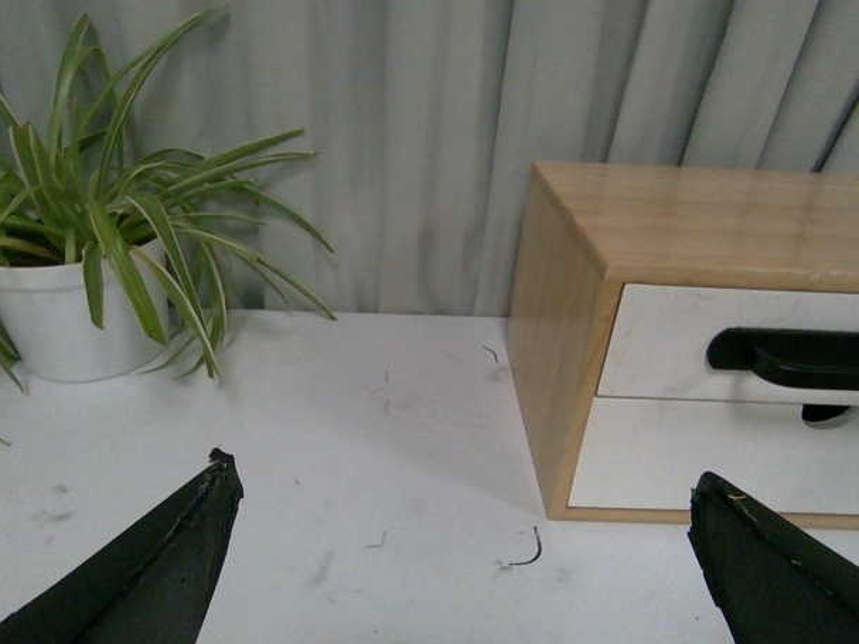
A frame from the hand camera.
TCP lateral offset to the drawer located at (665,326) ... Right by 0.145m
fingertips → the black handle ... 0.319m
TCP approach distance the drawer located at (665,326) ... 0.217m
